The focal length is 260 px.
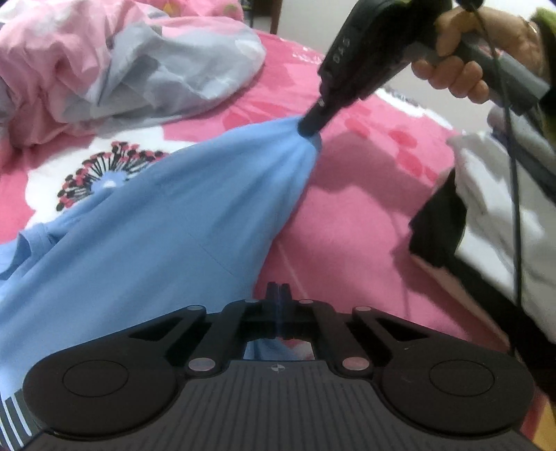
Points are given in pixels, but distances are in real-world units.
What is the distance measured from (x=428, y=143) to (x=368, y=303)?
0.316m

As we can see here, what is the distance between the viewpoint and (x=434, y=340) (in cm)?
6.3

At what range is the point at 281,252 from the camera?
0.661 feet

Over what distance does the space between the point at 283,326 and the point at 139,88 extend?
0.286 meters

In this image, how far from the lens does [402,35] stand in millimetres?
127

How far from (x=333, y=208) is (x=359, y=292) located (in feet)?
0.277

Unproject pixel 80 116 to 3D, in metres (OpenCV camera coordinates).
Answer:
(-0.238, -0.134, 0.223)

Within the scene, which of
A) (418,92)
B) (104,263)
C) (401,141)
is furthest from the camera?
(418,92)

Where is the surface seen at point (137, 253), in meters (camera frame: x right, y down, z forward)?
(-0.095, 0.018, 0.155)

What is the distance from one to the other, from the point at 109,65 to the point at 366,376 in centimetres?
31.6

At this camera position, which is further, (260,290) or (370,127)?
(370,127)

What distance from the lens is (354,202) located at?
0.248 meters

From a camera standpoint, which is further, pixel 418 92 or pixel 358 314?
pixel 418 92

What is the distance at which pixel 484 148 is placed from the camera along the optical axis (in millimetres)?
169

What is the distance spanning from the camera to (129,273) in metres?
0.148

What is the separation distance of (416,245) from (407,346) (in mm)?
138

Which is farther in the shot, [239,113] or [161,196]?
[239,113]

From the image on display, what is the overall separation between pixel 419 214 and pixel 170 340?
18.6cm

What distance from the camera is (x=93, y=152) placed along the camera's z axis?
235 millimetres

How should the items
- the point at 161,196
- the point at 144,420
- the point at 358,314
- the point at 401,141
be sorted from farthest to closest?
the point at 401,141
the point at 161,196
the point at 358,314
the point at 144,420

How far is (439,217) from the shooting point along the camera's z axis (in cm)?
17.2

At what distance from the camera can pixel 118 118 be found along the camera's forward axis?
0.834 feet

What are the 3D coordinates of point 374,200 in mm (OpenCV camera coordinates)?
(99, -28, 254)
